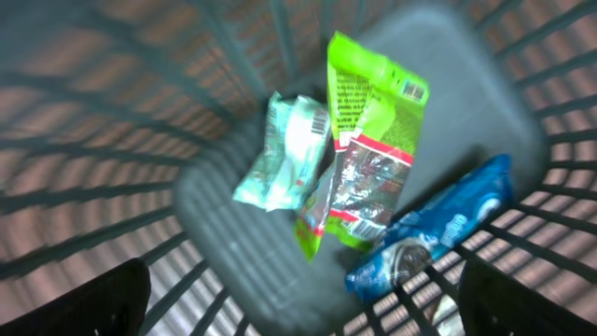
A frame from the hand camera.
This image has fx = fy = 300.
How far are the gripper fingertips from the small barcode label at pixel (x=320, y=118)? (in centimeters) Round it. Answer in JSON.
Answer:
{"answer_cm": 21}
tcp to the blue packet at pixel (x=434, y=228) along the approach axis, how far
(in centimeters) Round it. Answer in JSON.
Answer:
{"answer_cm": 16}
The blue packet at pixel (x=434, y=228), relative to the gripper: left side or right side? Answer in JSON.
Answer:
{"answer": "right"}
